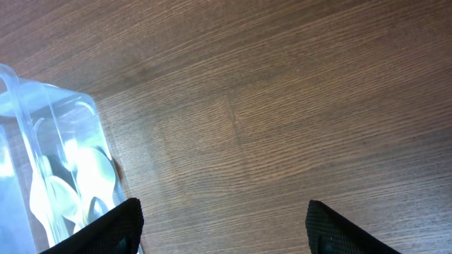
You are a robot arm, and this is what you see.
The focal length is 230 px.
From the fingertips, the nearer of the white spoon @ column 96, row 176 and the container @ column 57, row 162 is the white spoon.
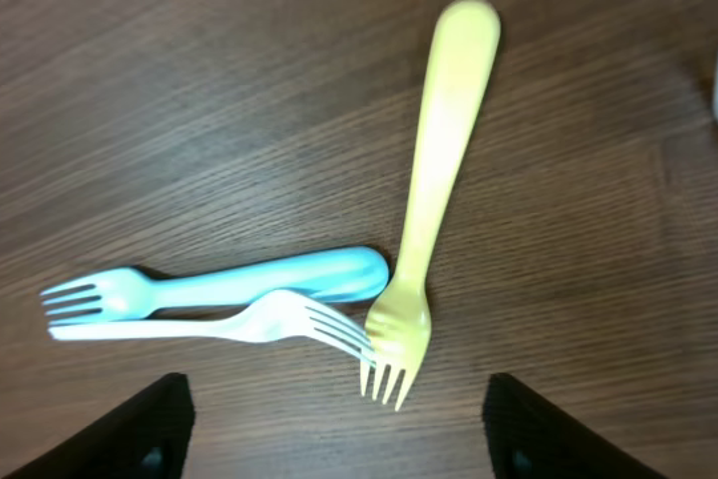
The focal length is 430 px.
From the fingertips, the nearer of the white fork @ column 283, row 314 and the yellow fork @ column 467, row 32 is the white fork.
